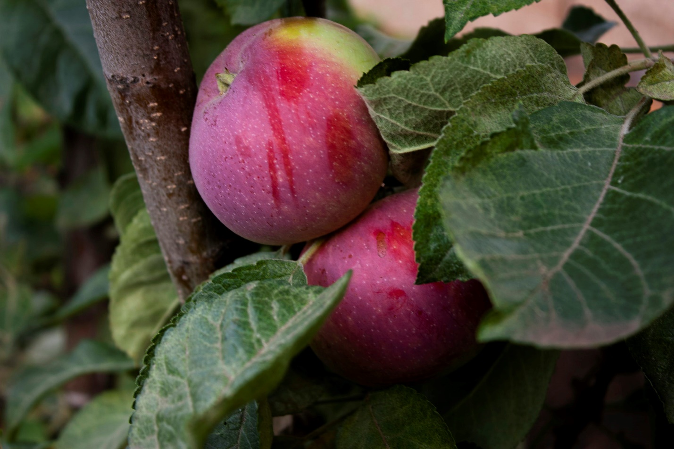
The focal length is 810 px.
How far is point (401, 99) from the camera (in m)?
0.25
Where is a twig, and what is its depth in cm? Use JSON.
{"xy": [615, 74], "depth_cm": 25.5}
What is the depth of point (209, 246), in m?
0.30
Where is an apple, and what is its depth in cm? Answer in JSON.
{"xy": [287, 133], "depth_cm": 24.6}
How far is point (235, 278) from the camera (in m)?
0.26
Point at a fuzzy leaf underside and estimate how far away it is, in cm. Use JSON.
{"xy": [467, 136], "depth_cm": 23.4}
